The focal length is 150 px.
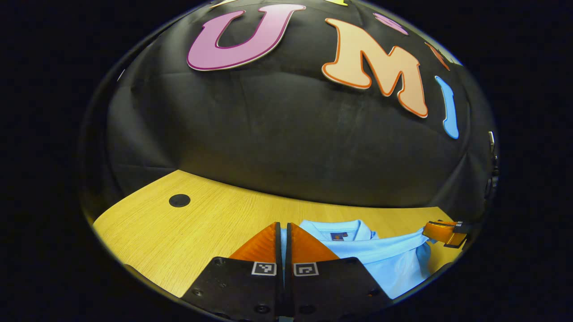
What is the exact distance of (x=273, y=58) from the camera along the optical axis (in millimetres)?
227

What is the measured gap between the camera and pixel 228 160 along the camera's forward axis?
33.3 cm

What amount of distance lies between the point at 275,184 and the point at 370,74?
0.39m

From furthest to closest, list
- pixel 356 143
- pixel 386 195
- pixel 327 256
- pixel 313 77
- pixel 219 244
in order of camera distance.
pixel 386 195 > pixel 356 143 > pixel 313 77 > pixel 219 244 > pixel 327 256

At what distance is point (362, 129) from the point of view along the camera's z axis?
0.28 meters

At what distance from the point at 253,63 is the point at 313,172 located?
320 mm

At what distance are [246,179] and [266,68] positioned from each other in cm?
30.4

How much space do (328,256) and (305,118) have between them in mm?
271

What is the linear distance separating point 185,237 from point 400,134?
52.6 cm

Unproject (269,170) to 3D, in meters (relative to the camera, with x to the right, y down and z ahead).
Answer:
(-0.042, 0.018, 0.337)

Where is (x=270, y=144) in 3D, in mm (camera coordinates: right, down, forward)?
(-36, -47, 309)

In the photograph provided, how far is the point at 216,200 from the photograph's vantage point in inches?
12.16

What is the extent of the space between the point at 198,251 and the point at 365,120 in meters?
0.43

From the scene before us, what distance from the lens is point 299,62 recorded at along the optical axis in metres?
0.23

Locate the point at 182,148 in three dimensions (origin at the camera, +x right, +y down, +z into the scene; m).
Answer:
(-0.293, -0.049, 0.324)

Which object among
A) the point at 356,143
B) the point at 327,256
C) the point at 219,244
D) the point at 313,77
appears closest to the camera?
the point at 327,256

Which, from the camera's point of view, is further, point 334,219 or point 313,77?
point 334,219

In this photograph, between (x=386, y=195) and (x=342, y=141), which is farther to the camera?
(x=386, y=195)

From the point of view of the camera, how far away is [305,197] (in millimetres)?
368

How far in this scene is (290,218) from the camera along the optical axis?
0.30 metres

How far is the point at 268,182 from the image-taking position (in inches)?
13.91

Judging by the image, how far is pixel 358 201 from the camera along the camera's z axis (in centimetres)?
35.9
